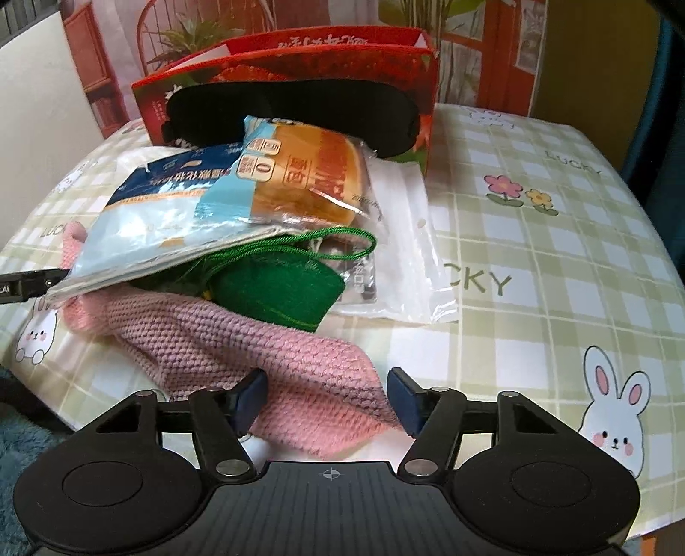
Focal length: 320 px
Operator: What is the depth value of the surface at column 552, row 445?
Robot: 0.055 m
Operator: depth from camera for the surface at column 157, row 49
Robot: 0.564 m
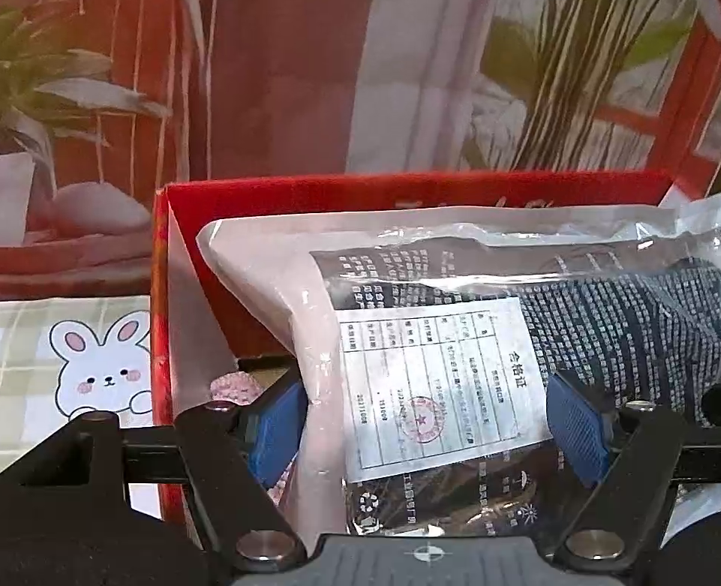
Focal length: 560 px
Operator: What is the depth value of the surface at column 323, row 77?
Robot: 0.390 m
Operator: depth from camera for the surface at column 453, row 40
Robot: 0.380 m
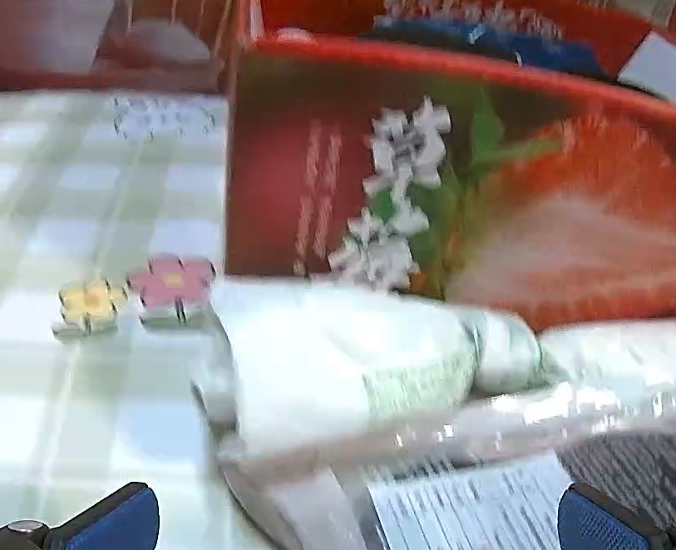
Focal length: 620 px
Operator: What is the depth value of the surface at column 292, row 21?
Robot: 0.395 m
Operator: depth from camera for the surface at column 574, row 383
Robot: 0.242 m
